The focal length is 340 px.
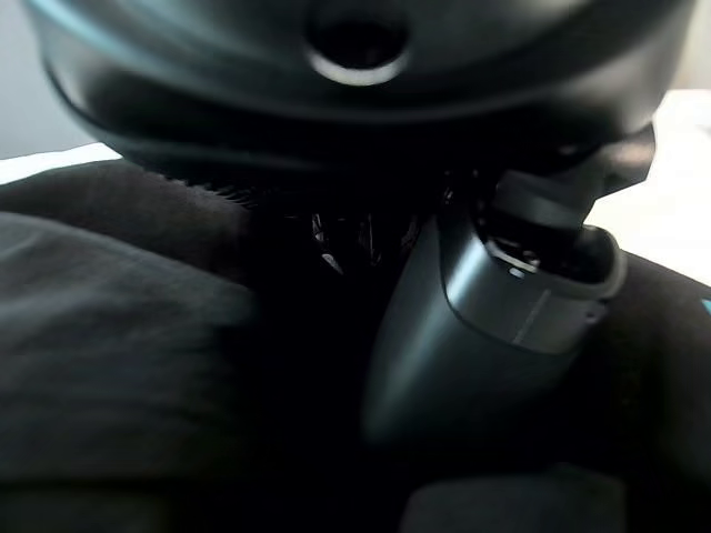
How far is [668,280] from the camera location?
105 millimetres

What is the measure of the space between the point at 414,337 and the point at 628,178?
0.056 metres

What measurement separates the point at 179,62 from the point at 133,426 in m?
0.082

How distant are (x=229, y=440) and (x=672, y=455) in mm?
106

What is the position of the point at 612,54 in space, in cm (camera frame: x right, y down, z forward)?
(3.4, -3.1, 4.6)

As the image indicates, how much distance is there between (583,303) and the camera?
0.067 m

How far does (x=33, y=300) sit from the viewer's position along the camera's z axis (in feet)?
0.377

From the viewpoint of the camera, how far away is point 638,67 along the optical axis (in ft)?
0.158

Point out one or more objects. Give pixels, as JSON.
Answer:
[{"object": "black garment", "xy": [111, 365]}]

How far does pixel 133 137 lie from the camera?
6.0 centimetres

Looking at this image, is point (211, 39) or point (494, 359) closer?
point (211, 39)

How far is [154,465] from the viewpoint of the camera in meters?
0.079

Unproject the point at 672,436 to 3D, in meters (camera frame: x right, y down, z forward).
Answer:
(0.071, 0.036, 0.078)

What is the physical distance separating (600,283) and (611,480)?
0.042 m

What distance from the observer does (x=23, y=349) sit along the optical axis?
106 mm

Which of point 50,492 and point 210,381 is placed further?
point 210,381

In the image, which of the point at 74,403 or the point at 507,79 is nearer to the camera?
the point at 507,79

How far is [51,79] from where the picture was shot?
0.056 m
